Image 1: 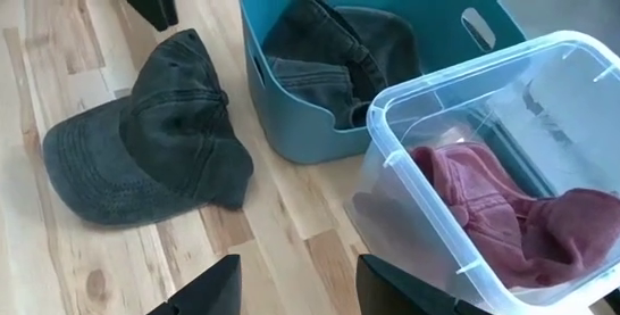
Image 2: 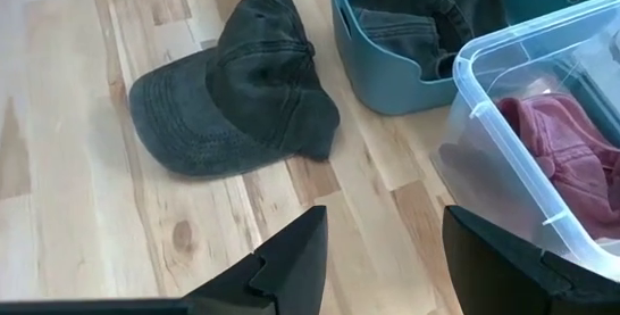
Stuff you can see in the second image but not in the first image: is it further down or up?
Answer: down
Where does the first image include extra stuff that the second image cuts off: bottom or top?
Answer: top
